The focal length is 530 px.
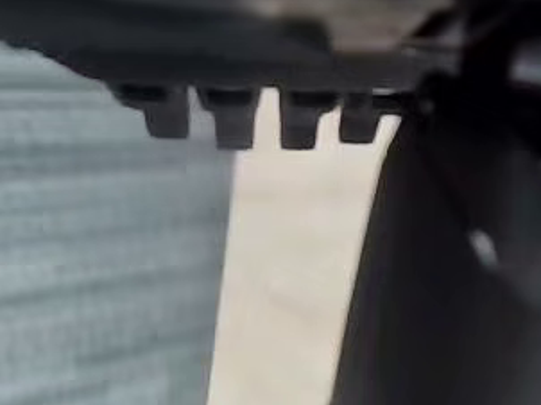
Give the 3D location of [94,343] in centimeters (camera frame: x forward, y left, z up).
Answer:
(61.0, 19.3, -15.3)

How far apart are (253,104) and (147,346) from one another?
0.580 m

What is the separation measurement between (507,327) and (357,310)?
0.075ft

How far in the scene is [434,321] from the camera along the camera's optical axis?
55 mm

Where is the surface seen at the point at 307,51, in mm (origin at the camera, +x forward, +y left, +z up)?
(63, -4, 18)

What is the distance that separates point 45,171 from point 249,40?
568 mm

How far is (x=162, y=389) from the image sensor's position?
651 mm

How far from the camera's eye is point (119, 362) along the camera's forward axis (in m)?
0.626

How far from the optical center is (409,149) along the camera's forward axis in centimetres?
6.0

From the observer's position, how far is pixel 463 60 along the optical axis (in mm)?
59

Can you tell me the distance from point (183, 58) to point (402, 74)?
1.09 inches

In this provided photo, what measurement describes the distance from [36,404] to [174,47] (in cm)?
61.5

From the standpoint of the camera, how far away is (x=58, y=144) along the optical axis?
22.90 inches

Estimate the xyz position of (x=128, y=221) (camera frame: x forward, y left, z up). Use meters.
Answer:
(0.622, 0.163, -0.022)

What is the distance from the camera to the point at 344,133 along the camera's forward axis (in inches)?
5.00

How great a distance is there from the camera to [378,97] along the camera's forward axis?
0.311ft

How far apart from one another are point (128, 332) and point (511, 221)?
24.60 inches

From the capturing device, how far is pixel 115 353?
0.623 m
